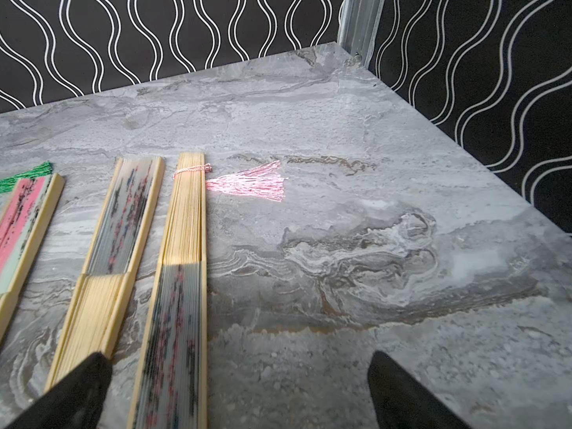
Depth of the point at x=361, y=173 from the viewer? Around 22.6 centimetres
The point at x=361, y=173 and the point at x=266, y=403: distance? Around 16.7 centimetres
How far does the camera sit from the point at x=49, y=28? Around 28.7 centimetres
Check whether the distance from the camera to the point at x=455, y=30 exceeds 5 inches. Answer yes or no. Yes
